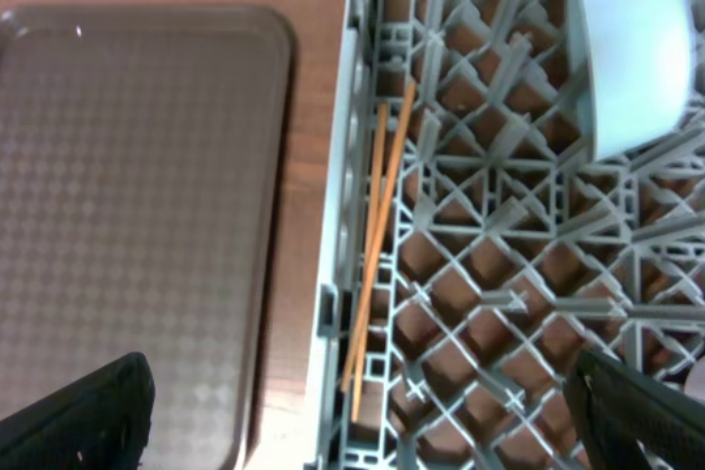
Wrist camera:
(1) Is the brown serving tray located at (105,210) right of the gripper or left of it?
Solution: left
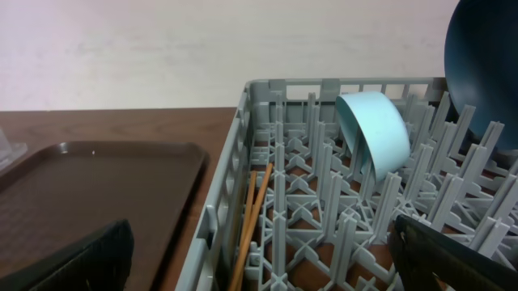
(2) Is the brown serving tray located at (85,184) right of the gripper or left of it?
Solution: left
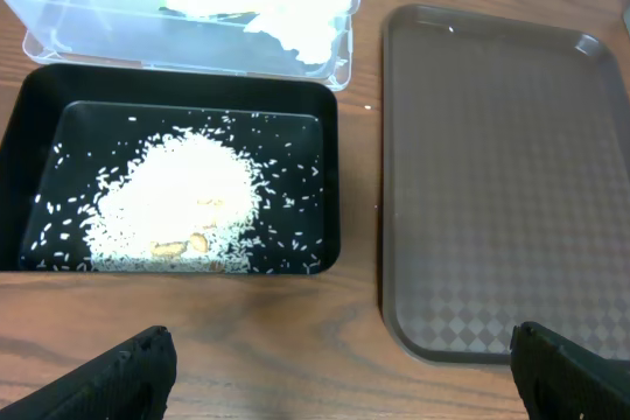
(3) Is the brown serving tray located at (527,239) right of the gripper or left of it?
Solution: right
